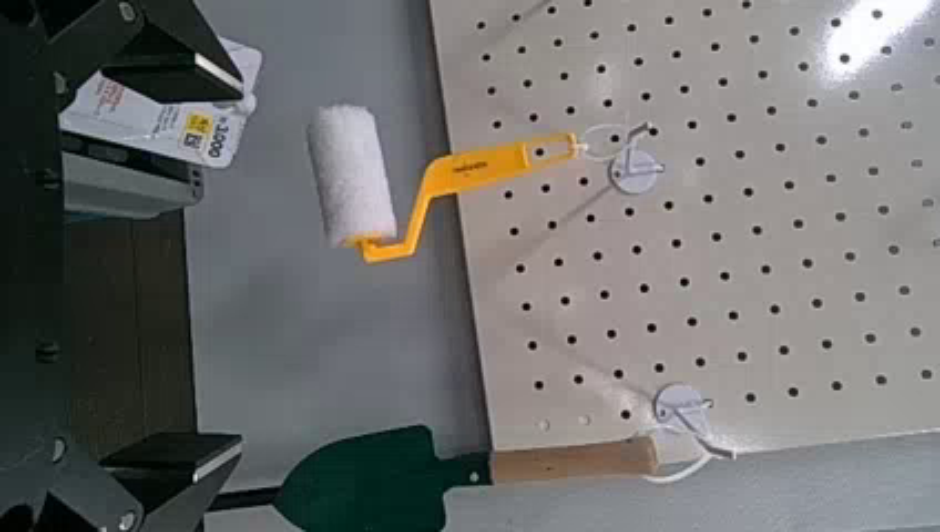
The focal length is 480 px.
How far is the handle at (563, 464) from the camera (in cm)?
25.5
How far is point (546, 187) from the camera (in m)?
0.37
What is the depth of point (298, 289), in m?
0.42
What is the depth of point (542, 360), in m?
0.35
